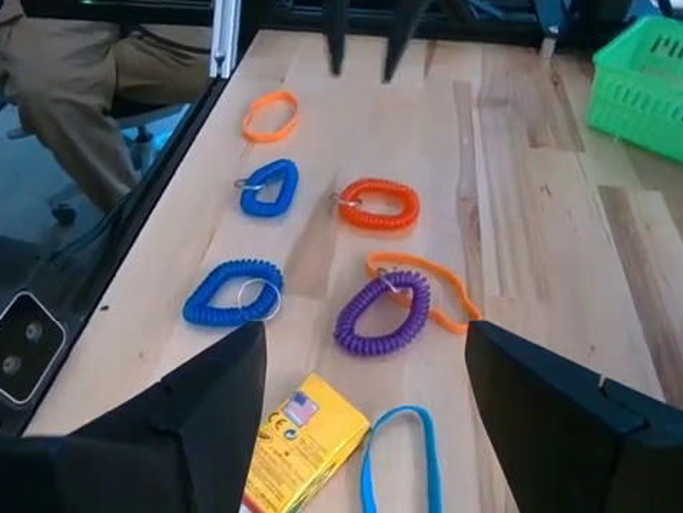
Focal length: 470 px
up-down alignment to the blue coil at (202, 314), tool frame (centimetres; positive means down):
6.6
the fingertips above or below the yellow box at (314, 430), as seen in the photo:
above
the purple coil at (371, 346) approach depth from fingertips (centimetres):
11.8
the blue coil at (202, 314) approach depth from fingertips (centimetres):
13.6
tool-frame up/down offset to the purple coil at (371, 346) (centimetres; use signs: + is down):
7.5
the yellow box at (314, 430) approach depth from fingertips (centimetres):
7.5
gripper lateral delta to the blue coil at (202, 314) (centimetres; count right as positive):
-8.4
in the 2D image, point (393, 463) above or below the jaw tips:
below
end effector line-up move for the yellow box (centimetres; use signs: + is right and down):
-1.9, 9.3
